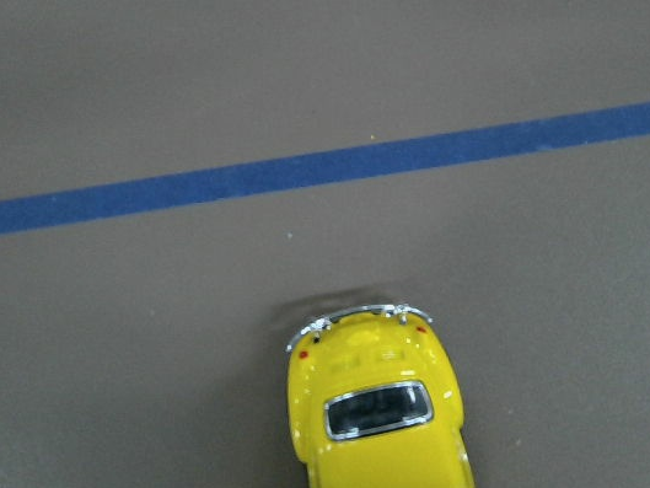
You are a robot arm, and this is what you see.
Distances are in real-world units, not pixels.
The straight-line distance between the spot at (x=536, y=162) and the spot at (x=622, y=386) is 72 mm.
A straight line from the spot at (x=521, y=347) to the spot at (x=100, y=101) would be 148 mm long.
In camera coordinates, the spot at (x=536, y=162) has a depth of 171 mm.
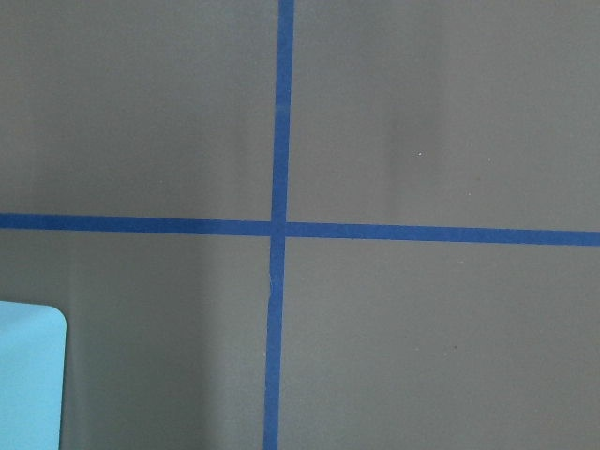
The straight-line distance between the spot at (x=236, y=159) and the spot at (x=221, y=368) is 143 mm.
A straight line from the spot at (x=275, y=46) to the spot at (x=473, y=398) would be 279 mm long.
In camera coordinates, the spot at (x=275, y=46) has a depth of 280 mm.
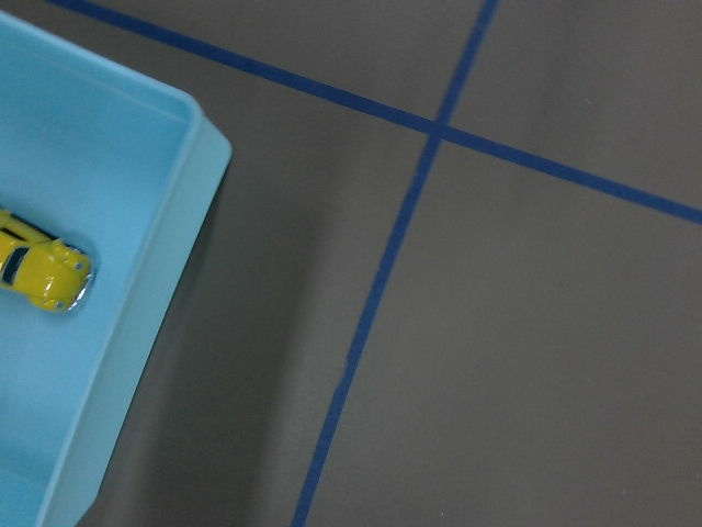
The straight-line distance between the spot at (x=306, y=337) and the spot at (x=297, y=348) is 11 mm.
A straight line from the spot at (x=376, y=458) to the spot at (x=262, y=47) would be 323 mm long.
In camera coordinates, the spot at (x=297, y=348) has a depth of 390 mm.
